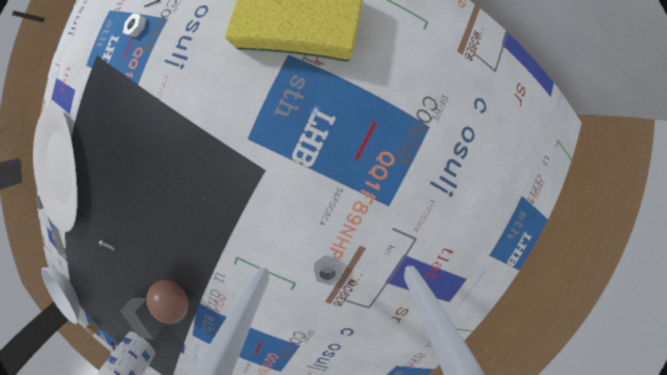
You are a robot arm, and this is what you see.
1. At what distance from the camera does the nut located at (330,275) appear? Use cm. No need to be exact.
around 23 centimeters
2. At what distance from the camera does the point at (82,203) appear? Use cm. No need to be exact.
around 21 centimeters
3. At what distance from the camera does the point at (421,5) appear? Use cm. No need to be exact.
around 18 centimeters
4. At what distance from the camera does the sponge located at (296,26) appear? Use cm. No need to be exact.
around 15 centimeters
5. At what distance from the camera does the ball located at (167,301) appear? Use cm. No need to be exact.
around 19 centimeters
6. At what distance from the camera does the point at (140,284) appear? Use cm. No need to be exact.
around 24 centimeters
